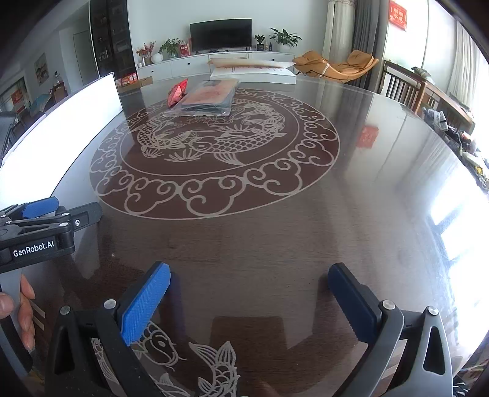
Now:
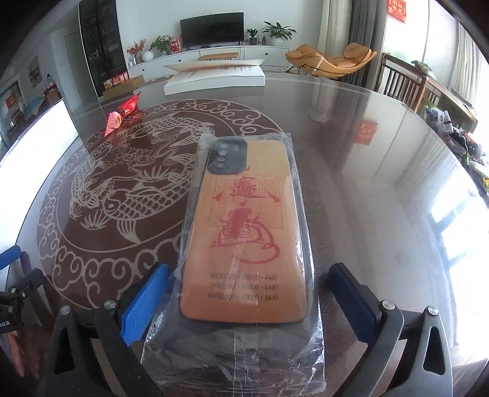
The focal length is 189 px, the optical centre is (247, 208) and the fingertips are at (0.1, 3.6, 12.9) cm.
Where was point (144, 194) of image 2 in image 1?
[234, 139]
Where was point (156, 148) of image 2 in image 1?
[229, 115]
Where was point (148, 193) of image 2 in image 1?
[239, 138]
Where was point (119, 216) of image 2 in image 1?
[214, 151]
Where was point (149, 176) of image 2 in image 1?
[233, 129]
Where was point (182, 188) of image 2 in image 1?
[267, 137]
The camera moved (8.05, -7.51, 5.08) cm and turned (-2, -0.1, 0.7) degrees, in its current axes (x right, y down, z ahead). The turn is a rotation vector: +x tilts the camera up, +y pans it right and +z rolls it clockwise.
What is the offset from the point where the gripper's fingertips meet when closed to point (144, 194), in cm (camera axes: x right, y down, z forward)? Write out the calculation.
Same point in image 1: (234, 139)
Lens distortion: too large to triangulate
Depth ≈ 15.6 cm
Right of the camera ≈ -9.5 cm
Down from the camera ≈ -1.3 cm
From the fingertips = (right, down, depth) - fingertips = (-9.5, -1.3, 15.6) - (0.1, 3.6, 12.9) = (-9.6, -4.9, 2.7) cm
Between the fingers? no
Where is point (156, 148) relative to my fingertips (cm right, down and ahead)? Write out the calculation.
Same point in image 1: (229, 115)
Lens distortion: too large to triangulate
Depth ≈ 19.8 cm
Right of the camera ≈ -10.9 cm
Down from the camera ≈ -7.1 cm
From the fingertips = (right, down, depth) - fingertips = (-10.9, -7.1, 19.8) - (0.1, 3.6, 12.9) = (-11.0, -10.7, 6.9) cm
Between the fingers? no
